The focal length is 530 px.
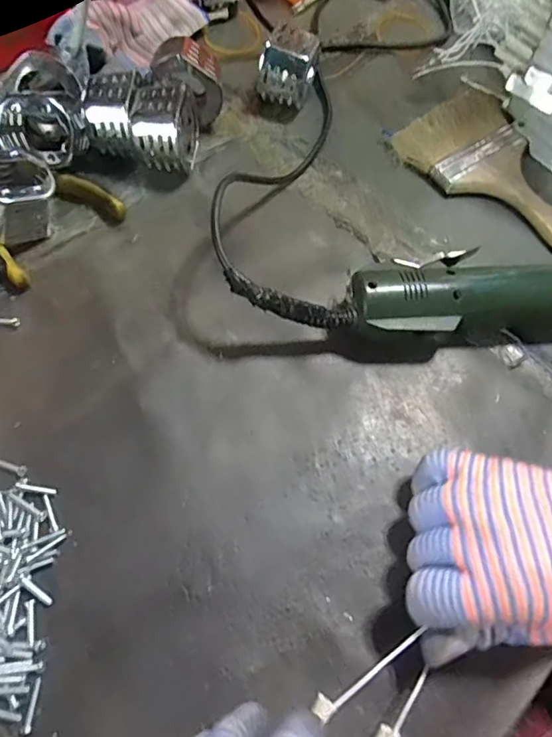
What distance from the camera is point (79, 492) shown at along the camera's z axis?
303 mm

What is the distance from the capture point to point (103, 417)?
1.057ft

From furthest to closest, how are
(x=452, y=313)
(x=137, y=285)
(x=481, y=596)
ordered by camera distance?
(x=137, y=285) > (x=452, y=313) > (x=481, y=596)

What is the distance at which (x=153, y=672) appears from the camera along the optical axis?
0.271 metres

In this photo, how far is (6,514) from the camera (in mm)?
293

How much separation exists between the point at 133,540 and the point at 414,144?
0.357 meters

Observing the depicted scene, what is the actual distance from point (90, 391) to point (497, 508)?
242 mm

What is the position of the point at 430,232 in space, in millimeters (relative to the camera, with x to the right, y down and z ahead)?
(117, -102, 397)

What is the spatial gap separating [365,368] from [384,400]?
0.025 meters

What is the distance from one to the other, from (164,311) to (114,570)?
0.165 metres

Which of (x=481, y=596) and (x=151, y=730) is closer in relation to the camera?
(x=481, y=596)

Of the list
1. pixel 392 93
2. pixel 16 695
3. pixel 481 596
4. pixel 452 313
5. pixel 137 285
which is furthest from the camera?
pixel 392 93

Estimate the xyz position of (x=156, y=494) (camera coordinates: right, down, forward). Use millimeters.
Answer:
(-69, 73, 306)

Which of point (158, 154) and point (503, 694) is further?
point (158, 154)

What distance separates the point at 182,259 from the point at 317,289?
98 millimetres

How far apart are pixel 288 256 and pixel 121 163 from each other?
0.501 ft

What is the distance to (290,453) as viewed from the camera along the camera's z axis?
32.1 cm

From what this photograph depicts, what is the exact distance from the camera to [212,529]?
30.1 cm

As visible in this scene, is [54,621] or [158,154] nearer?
[54,621]

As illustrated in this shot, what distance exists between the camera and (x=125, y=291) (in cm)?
36.2

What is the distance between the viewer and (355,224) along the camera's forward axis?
0.396 meters

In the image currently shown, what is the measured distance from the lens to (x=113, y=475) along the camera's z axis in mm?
308

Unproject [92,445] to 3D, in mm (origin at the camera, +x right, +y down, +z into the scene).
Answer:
(-110, 46, 314)
